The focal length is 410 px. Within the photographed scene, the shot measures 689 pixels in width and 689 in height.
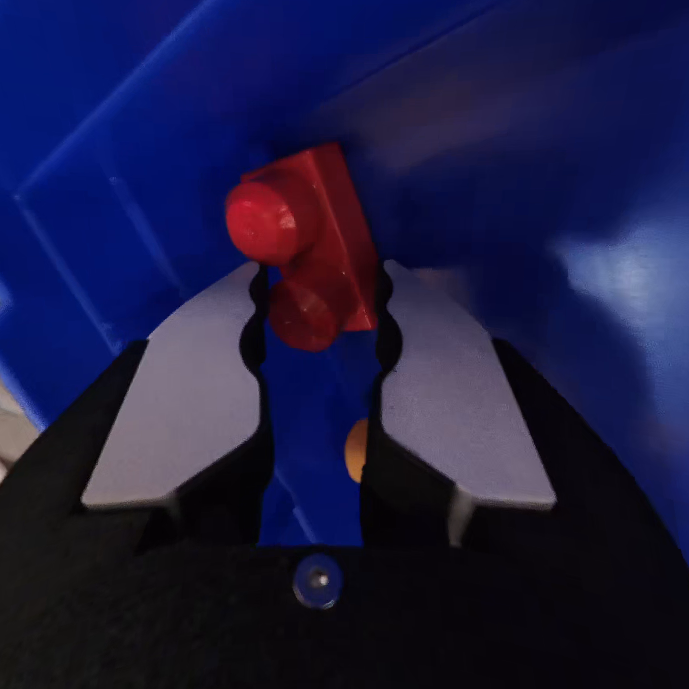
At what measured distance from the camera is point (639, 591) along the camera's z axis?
0.190 ft

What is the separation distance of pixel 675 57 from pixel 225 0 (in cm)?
9.5

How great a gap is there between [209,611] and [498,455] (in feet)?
0.16

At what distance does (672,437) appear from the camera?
0.14m

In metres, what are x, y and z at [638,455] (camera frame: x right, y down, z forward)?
(0.097, 0.035, 0.147)

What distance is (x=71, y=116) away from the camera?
6.8cm

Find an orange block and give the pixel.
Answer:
[356,449]

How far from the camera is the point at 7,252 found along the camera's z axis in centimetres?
9.7

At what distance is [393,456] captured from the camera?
0.07 metres

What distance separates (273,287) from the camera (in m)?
0.13

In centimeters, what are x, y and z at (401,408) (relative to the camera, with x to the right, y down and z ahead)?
(1.0, 1.1, 7.9)

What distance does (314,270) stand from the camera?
0.13 meters

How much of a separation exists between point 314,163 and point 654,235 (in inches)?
3.65

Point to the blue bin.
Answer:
(524, 72)

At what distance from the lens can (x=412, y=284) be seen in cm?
11.2

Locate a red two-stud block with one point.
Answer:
[307,241]

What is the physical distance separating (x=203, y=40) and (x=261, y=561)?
0.08m
